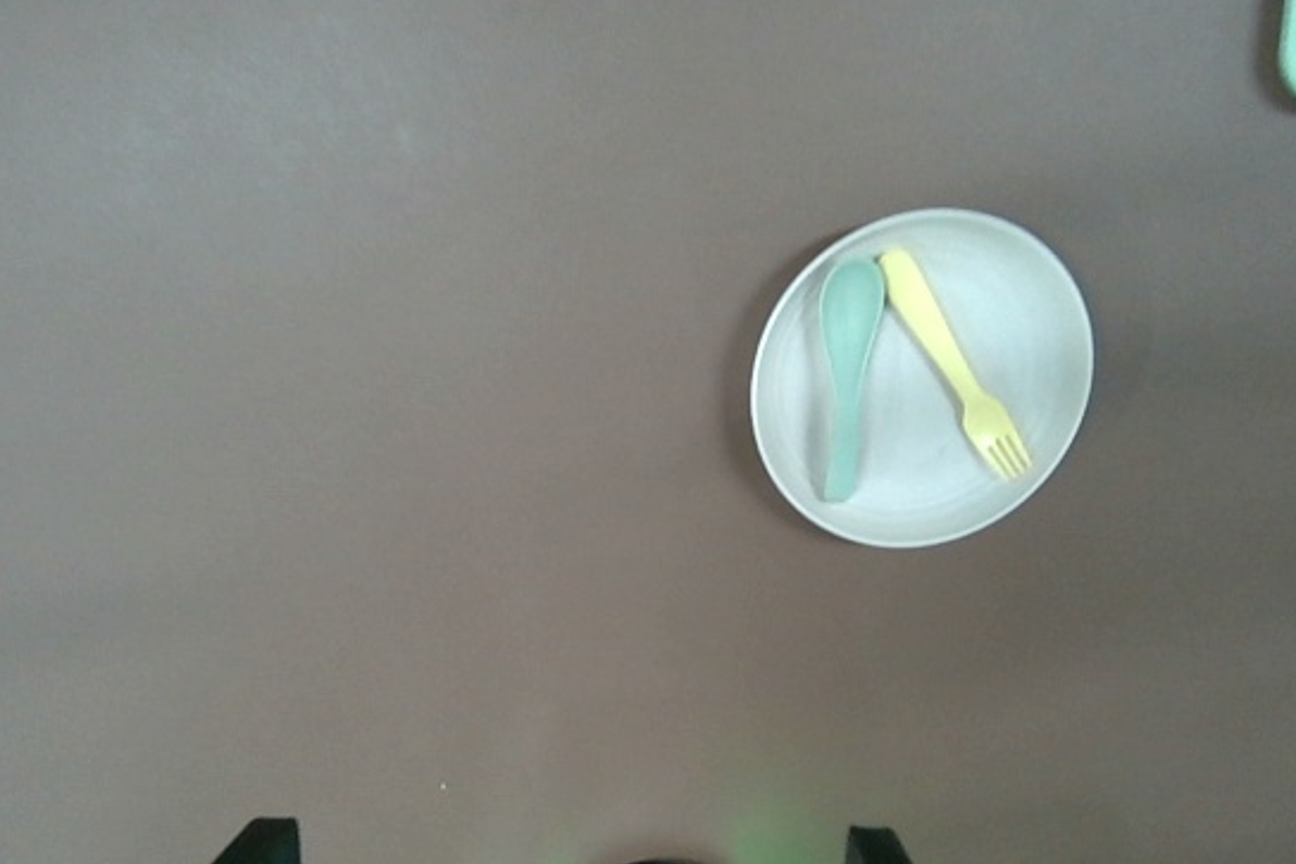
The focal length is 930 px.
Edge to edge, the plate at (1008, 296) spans 7.8 inches.
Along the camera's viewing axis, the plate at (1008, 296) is 21.0 inches out.
